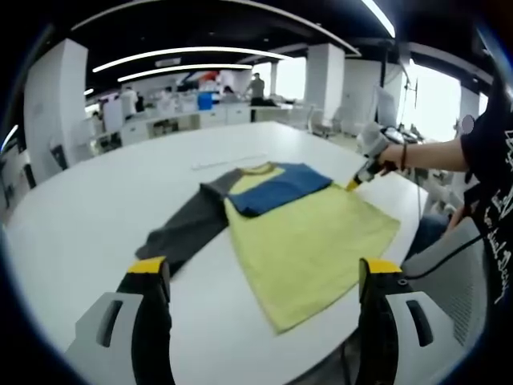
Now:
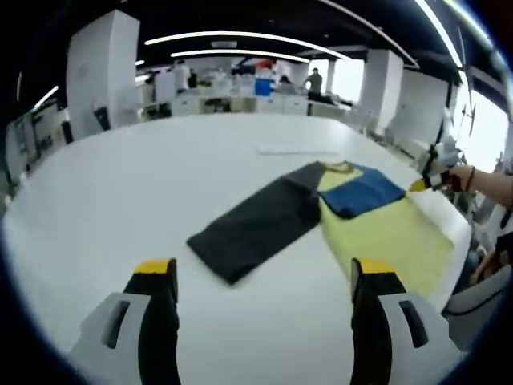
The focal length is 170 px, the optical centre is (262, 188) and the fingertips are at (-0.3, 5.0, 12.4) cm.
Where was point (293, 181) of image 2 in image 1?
[210, 190]
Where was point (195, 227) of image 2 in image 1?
[140, 241]
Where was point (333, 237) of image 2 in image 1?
[235, 235]
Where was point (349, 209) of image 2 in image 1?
[252, 208]
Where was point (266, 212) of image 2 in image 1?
[189, 218]
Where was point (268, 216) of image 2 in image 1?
[190, 222]
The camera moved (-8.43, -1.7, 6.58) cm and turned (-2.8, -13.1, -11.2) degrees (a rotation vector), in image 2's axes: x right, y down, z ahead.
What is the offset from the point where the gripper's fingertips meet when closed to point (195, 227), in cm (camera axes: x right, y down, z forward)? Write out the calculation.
In image 1: (140, 241)
Lens distortion: too large to triangulate
Depth ≈ 25.1 cm
Right of the camera ≈ -10.7 cm
Down from the camera ≈ 6.2 cm
From the fingertips = (right, down, depth) - fingertips = (-10.7, 6.2, 25.1) - (-0.3, 5.0, 12.4) = (-10.4, 1.2, 12.7) cm
Between the fingers? no
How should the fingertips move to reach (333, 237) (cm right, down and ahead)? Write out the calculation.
In image 1: (235, 235)
Lens distortion: too large to triangulate
Depth ≈ 25.6 cm
Right of the camera ≈ 11.6 cm
Down from the camera ≈ 8.0 cm
From the fingertips = (right, down, depth) - fingertips = (11.6, 8.0, 25.6) - (-0.3, 5.0, 12.4) = (11.9, 3.0, 13.2) cm
Between the fingers? no
